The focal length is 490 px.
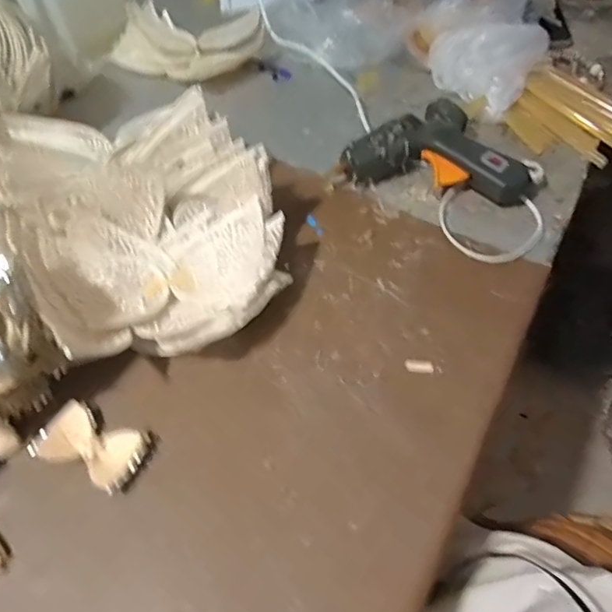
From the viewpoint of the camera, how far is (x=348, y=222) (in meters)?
0.558

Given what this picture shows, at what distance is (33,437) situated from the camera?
416 millimetres

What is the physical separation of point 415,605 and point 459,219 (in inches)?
14.92

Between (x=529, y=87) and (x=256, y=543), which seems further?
(x=529, y=87)

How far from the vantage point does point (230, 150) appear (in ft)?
1.587

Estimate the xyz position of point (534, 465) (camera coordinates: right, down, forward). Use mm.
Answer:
(512, 357, 1107)

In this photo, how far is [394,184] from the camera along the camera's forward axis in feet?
1.937

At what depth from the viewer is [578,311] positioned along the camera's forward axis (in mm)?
1191

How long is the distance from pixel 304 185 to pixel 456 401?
0.310 metres

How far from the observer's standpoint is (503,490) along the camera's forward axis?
1075 mm

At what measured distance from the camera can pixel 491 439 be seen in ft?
3.712

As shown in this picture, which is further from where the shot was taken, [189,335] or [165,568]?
[189,335]

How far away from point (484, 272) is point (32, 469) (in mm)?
462

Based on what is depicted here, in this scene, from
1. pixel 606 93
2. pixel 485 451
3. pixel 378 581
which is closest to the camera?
pixel 378 581

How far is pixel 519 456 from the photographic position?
1.117 m

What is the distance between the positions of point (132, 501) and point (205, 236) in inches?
9.94

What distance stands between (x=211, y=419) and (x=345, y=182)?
0.318 m

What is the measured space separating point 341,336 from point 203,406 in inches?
5.67

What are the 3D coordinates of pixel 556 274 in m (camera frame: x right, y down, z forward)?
(0.609, -0.077, 1.213)

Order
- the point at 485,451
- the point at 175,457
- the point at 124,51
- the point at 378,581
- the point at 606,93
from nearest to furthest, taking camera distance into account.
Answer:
the point at 378,581 → the point at 175,457 → the point at 606,93 → the point at 124,51 → the point at 485,451

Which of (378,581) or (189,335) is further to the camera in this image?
(189,335)

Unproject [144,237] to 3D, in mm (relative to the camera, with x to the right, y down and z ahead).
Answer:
(-162, -68, 491)

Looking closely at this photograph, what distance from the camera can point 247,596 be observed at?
1.191 ft
